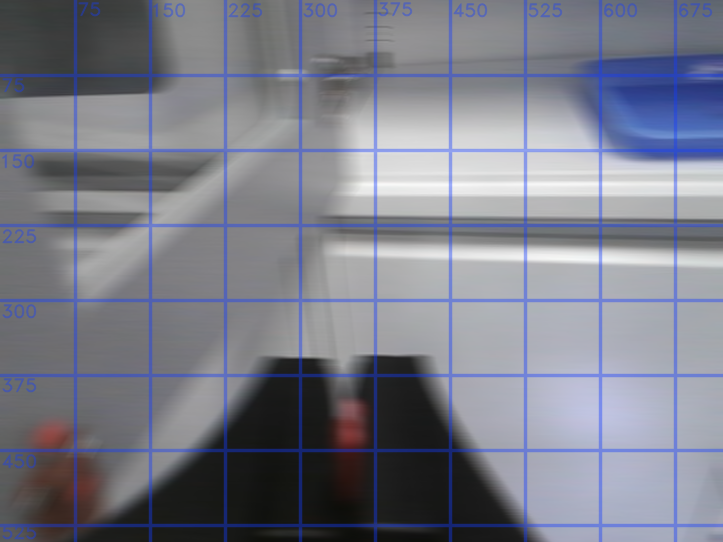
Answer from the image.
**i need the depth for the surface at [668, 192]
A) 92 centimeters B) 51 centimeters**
B

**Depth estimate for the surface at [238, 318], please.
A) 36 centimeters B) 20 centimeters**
A

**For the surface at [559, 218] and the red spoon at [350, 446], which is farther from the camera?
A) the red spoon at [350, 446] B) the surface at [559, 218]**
B

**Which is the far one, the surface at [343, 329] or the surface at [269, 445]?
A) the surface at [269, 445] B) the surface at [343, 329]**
B

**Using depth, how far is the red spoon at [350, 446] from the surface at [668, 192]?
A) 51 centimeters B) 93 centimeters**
A

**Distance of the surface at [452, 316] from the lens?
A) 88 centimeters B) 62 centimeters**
B

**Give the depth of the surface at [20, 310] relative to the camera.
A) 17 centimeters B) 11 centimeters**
A

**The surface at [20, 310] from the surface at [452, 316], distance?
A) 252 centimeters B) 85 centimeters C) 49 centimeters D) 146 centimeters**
C

